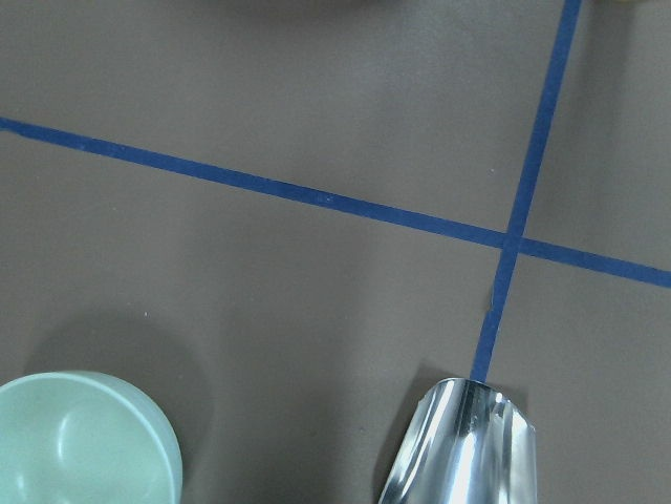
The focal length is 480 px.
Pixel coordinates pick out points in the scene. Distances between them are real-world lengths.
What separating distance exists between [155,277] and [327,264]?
11.6cm

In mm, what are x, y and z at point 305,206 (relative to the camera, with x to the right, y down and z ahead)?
(-20, -28, 313)

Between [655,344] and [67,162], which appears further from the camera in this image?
[67,162]

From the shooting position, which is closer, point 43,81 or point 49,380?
point 49,380

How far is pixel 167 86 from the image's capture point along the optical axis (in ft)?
1.05

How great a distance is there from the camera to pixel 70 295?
32.9cm

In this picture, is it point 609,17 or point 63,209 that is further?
point 63,209

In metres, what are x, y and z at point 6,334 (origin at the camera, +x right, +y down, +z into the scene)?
(-0.228, 0.058, 0.333)

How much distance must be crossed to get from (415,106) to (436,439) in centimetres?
20.4

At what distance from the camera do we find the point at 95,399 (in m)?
0.32

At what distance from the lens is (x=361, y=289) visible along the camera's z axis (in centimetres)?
31.1

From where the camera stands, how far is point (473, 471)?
0.930 feet

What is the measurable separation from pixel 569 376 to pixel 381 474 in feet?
0.44

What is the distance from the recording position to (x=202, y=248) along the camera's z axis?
320mm

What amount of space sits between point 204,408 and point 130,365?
58mm

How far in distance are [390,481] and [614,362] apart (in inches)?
6.12

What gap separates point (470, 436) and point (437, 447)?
2.0cm

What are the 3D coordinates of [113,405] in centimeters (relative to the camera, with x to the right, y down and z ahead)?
(-14.7, 10.2, 31.9)

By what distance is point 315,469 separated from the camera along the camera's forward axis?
31.6 cm

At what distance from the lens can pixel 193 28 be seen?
316 mm

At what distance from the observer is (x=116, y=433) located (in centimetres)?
32.3
